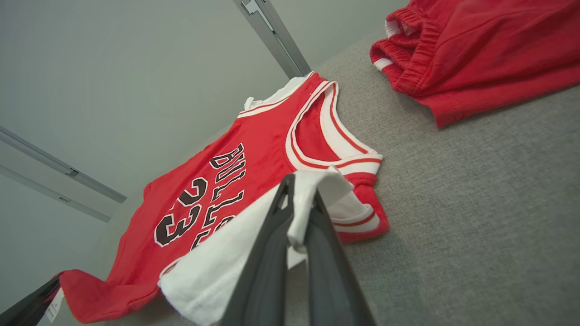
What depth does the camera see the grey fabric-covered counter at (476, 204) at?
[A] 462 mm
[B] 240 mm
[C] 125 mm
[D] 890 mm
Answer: [C]
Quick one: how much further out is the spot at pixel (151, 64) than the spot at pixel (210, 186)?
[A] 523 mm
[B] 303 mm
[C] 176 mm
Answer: [B]
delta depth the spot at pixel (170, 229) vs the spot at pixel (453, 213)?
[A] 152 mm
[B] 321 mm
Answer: [A]
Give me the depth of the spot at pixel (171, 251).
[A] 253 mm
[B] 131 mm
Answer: [A]
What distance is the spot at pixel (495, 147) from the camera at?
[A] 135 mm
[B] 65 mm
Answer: [A]
